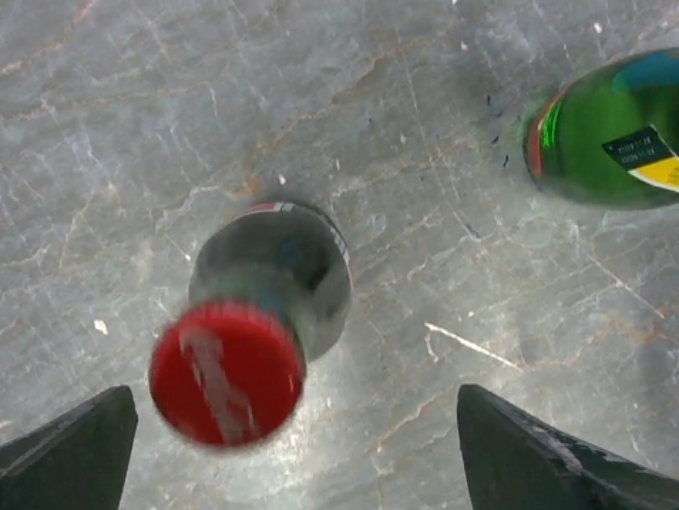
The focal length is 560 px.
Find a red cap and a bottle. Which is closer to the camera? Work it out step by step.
Red cap: pixel (228, 369), depth ≈ 9.3 cm
Bottle: pixel (649, 131), depth ≈ 20.3 cm
Depths: 9.3 < 20.3
Answer: red cap
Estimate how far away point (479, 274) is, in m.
0.331
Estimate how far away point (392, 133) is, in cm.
31.5
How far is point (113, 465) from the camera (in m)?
0.131
